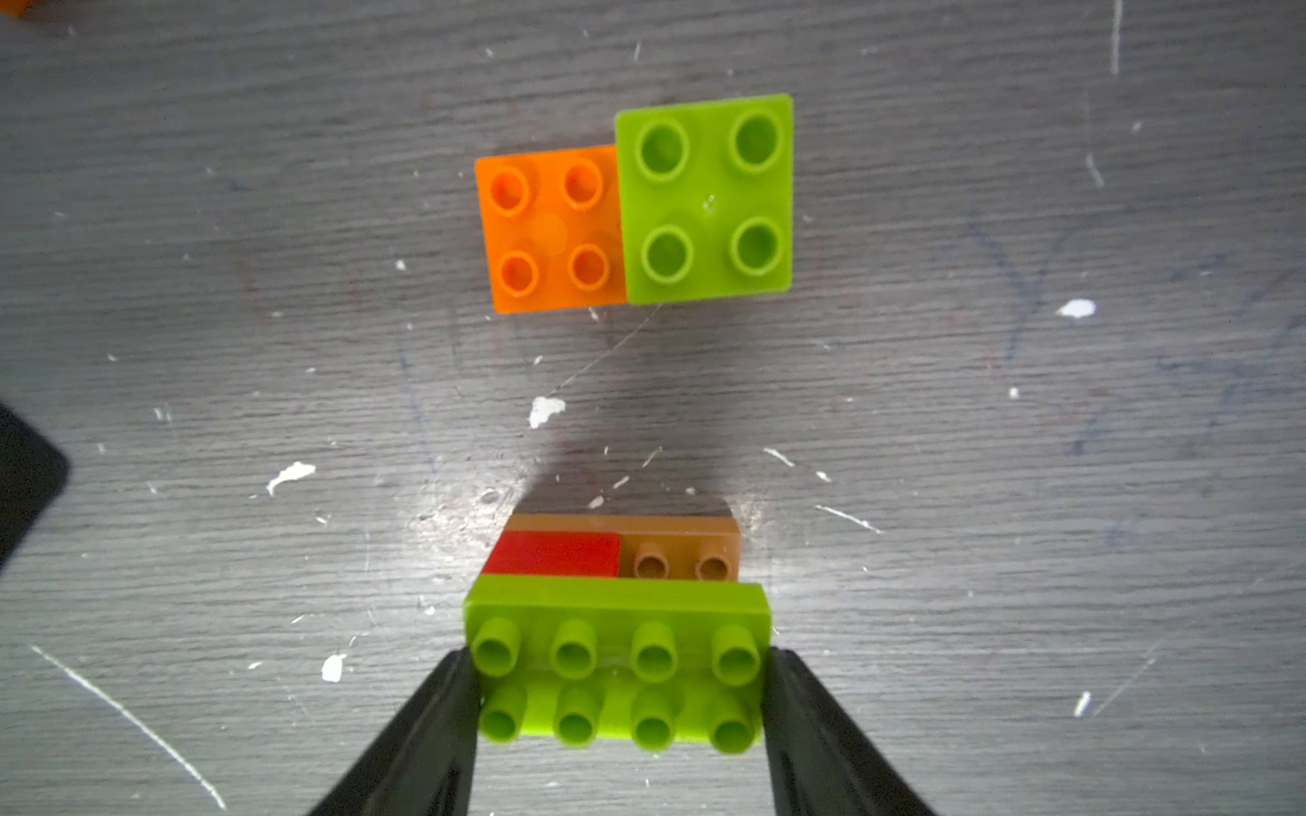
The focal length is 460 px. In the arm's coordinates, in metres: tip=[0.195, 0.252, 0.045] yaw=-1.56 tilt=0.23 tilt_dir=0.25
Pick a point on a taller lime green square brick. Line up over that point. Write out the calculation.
Taller lime green square brick: pixel (705, 157)
Spot straight below the gripper: (637, 670)
Offset right in the picture ≈ 0.010 m
Offset up in the picture ≈ 0.092 m
Picture right, in the arm's axes = (cos(yaw), sin(yaw)) = (cos(-1.56), sin(-1.56)) = (0.011, -1.000)
Picture up, in the arm's axes = (-sin(yaw), cos(yaw)) = (1.000, 0.011)
Move = offset right · picture right + offset up · picture up = 0.010 · (0.011, -1.000) + 0.092 · (1.000, 0.011) = (0.092, -0.009) m
Goal = tip + move = (0.195, 0.252) + (0.092, -0.009) = (0.287, 0.243) m
Length of the move = √(0.092² + (-0.009)²) = 0.092 m
Lined up to begin with (within 0.02 m)? 0.092 ≥ 0.02, so no
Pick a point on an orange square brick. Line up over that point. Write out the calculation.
Orange square brick: pixel (551, 199)
Spot straight below the gripper: (637, 670)
Offset right in the picture ≈ -0.021 m
Offset up in the picture ≈ 0.089 m
Picture right, in the arm's axes = (cos(yaw), sin(yaw)) = (cos(-1.56), sin(-1.56)) = (0.011, -1.000)
Picture up, in the arm's axes = (-sin(yaw), cos(yaw)) = (1.000, 0.011)
Move = offset right · picture right + offset up · picture up = -0.021 · (0.011, -1.000) + 0.089 · (1.000, 0.011) = (0.089, 0.022) m
Goal = tip + move = (0.195, 0.252) + (0.089, 0.022) = (0.284, 0.274) m
Length of the move = √(0.089² + 0.022²) = 0.092 m
Lined up to begin with (within 0.02 m)? 0.092 ≥ 0.02, so no
